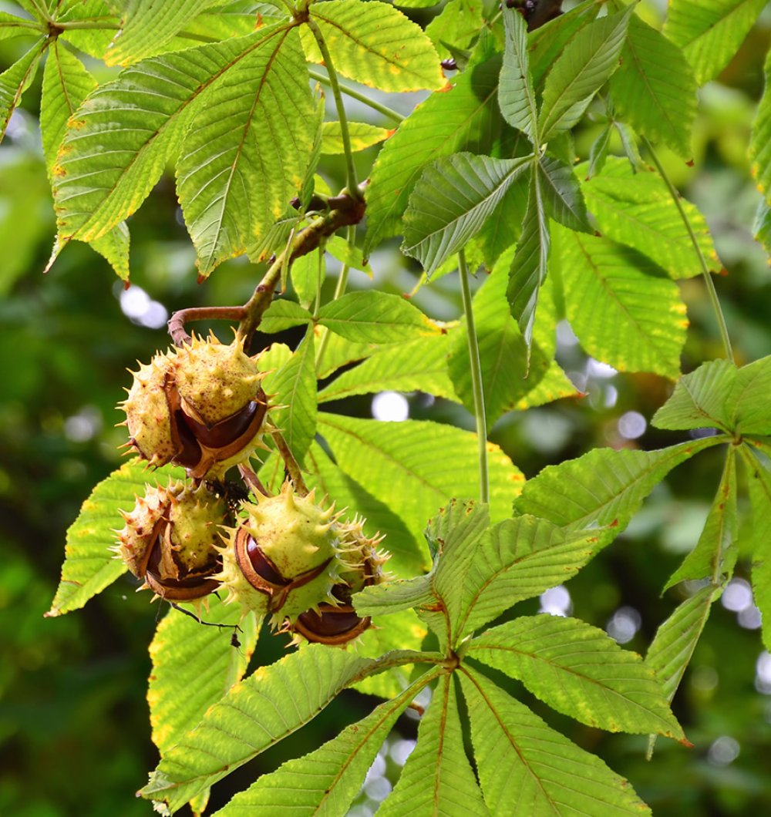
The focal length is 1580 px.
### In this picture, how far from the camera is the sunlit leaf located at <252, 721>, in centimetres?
It's roughly 61.5 cm from the lens.

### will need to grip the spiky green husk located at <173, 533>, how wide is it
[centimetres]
Something like 5.0 cm.

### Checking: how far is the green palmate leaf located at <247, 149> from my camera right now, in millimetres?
I'd estimate 654 mm.

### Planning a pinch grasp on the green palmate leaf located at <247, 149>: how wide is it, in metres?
Close to 0.050 m.

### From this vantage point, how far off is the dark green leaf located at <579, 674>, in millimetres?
It's about 629 mm away.

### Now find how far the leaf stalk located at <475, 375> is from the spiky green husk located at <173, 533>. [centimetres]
The distance is about 17.2 cm.

